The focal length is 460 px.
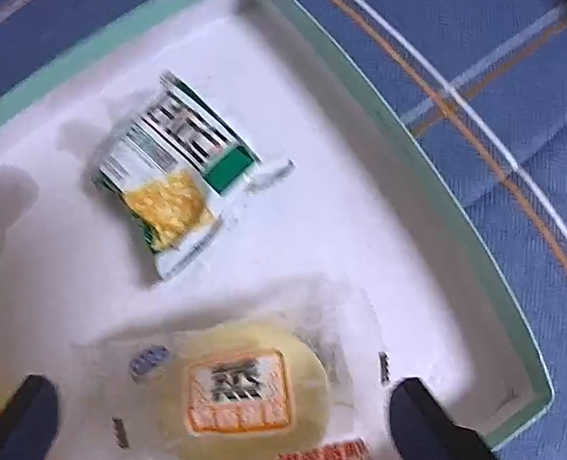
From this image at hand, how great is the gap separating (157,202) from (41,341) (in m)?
0.087

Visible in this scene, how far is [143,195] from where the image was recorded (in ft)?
0.542

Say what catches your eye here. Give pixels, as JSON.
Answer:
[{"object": "clear-wrapped round yellow steamed cake", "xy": [241, 395]}]

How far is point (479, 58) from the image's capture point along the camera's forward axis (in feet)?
0.658

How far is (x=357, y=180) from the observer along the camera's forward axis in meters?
0.186

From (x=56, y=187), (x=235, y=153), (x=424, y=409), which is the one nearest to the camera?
(x=424, y=409)

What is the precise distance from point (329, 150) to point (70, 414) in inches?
6.25

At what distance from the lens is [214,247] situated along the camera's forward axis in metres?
0.184

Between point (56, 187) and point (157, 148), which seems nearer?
point (157, 148)

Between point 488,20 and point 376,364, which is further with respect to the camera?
point 488,20

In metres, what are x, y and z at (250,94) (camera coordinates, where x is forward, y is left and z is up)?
(0.201, 0.014, 0.061)

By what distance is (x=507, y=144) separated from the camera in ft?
0.617

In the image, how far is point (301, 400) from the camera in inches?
4.86

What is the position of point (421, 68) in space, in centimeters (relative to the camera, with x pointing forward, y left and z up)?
(20.1, -6.7, 7.6)

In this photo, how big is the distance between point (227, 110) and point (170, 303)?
0.089 metres

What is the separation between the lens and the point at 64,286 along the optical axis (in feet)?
0.608

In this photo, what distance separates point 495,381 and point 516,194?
7.9 cm

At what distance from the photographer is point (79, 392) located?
0.172m
